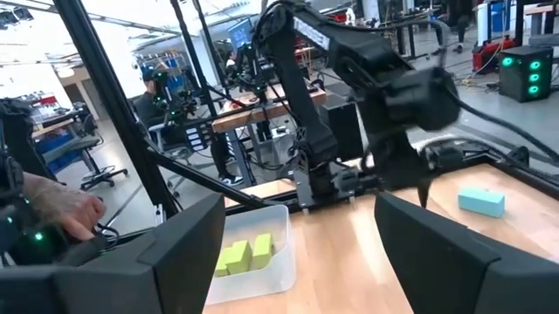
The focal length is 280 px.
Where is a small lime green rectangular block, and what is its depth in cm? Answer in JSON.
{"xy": [239, 255], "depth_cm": 49.8}
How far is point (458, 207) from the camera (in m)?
0.510
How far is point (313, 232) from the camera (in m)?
0.560
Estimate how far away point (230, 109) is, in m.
2.035
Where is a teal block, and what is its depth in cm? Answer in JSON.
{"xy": [480, 201], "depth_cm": 47.2}
